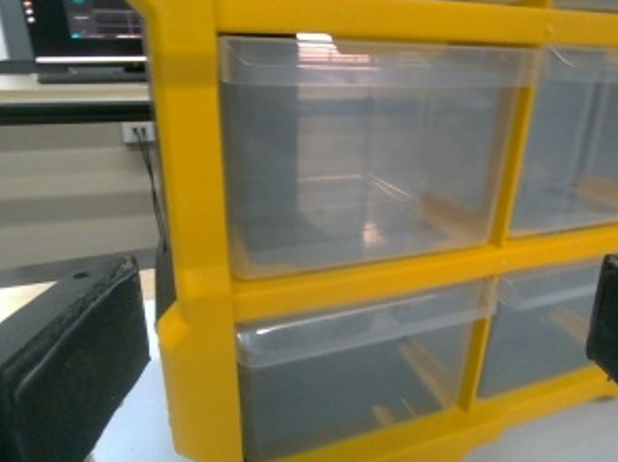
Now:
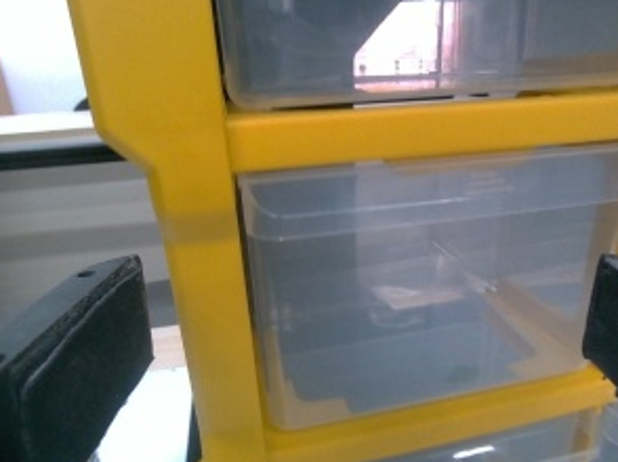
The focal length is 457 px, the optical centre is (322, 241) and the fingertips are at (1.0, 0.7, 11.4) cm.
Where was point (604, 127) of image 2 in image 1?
[498, 29]
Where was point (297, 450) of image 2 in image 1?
[256, 293]
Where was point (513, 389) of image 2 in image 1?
[427, 257]
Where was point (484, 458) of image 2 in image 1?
[407, 312]
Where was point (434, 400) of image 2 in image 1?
[367, 261]
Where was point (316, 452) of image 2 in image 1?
[272, 297]
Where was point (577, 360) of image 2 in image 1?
[479, 239]
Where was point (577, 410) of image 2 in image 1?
[479, 277]
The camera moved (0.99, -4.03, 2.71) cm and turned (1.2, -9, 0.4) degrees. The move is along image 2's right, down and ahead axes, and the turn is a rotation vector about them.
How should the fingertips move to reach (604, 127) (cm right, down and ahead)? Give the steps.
Match in image 1: (498, 29)
Lens distortion: small
With the camera's turn undone = (498, 29) rotated by (-1.2, 9, -0.4) degrees = (583, 23)
Parallax in y = 23 - 127 = -104 px
Pixels from centre = 23 - 241 = -218 px
Depth = (focal length * move down - pixels from centre * move ahead) / parallax = (457 * (-4.03) - (-218) * 2.71) / (-104) = (-1841.71 - (-590.78)) / (-104) = -1250.93 / (-104) = 12.0 cm
Right of the camera = (x - centre x) * depth / focal length = (604 - 322) * 12.0 / 457 = 7.4 cm
Down from the camera = (y - centre y) * depth / focal length = (127 - 241) * 12.0 / 457 = -3.0 cm
Offset = (right, down, depth) - fingertips = (7.4, -3.0, 12.0) - (1.0, 0.7, 11.4) = (6.4, -3.7, 0.6) cm
If I closed now, would that point be between the fingertips? no
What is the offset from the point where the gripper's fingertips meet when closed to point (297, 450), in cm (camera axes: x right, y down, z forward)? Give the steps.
Match in image 1: (256, 293)
Lens distortion: small
With the camera's turn undone = (256, 293) rotated by (-1.2, 9, -0.4) degrees = (329, 302)
Parallax in y = 302 - 450 = -148 px
Pixels from centre = 302 - 241 = 61 px
Depth = (focal length * move down - pixels from centre * move ahead) / parallax = (457 * (-4.03) - 61 * 2.71) / (-148) = (-1841.71 - 165.31) / (-148) = -2007.02 / (-148) = 13.6 cm
Right of the camera = (x - centre x) * depth / focal length = (297 - 322) * 13.6 / 457 = -0.7 cm
Down from the camera = (y - centre y) * depth / focal length = (450 - 241) * 13.6 / 457 = 6.2 cm
Offset = (right, down, depth) - fingertips = (-0.7, 6.2, 13.6) - (1.0, 0.7, 11.4) = (-1.7, 5.5, 2.2) cm
If I closed now, would that point be between the fingertips? no
